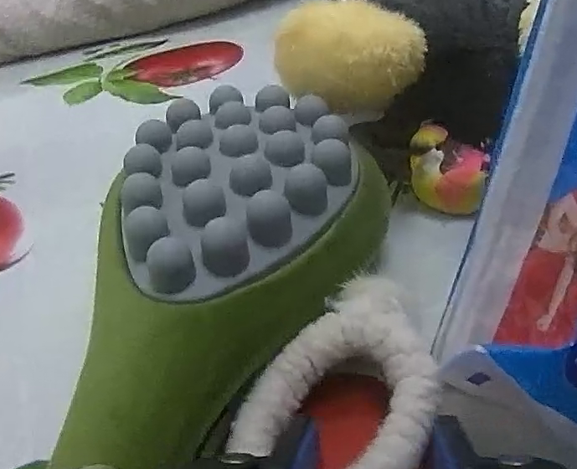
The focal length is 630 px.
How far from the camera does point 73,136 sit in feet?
0.95

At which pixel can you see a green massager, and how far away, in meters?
(218,278), 0.174 meters

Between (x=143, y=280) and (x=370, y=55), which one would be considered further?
(x=370, y=55)

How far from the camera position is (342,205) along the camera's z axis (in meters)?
0.20

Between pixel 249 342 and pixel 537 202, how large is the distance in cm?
8.6

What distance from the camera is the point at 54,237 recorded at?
24.4 cm

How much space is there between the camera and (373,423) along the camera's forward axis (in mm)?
174

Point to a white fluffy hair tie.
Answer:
(353,404)

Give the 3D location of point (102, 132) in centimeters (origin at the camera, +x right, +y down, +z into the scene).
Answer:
(-9.0, -4.9, 29.1)

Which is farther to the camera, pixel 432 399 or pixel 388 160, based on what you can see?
pixel 388 160

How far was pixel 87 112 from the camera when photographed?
30.4cm

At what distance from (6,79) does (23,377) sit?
9.37 inches

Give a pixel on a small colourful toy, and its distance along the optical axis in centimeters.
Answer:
(449, 171), 23.5 centimeters

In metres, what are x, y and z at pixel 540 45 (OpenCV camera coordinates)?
(0.063, -0.050, 0.148)

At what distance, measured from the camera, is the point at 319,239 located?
18.9 cm

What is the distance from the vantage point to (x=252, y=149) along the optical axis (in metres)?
0.20

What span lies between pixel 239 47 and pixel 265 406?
0.829 ft

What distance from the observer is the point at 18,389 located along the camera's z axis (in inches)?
7.47

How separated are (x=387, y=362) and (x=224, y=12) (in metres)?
0.32

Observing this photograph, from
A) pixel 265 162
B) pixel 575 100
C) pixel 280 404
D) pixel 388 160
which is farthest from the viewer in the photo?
pixel 388 160
